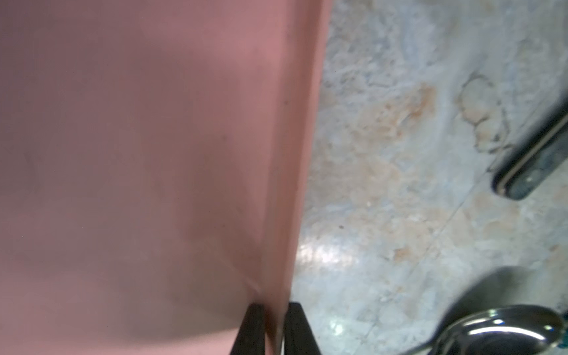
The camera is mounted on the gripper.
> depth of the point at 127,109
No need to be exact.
~7 centimeters
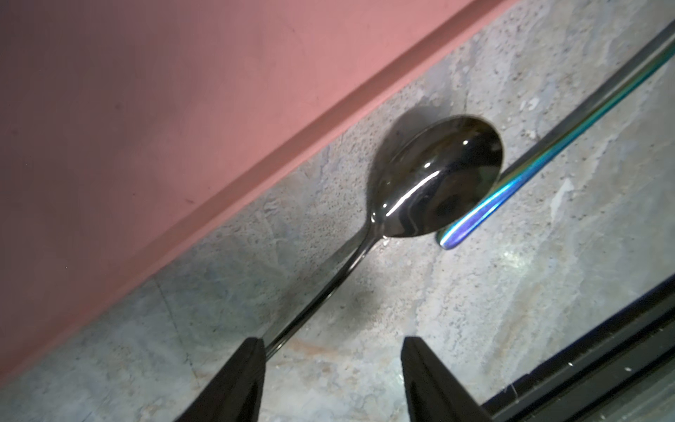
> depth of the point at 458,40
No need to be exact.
~9 centimeters
